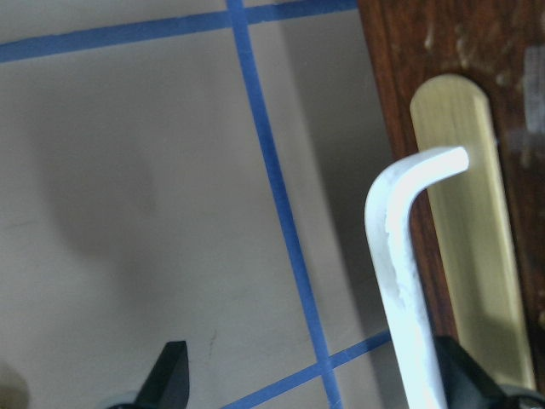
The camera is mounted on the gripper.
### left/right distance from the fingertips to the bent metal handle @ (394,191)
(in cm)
Right 2.6 centimetres

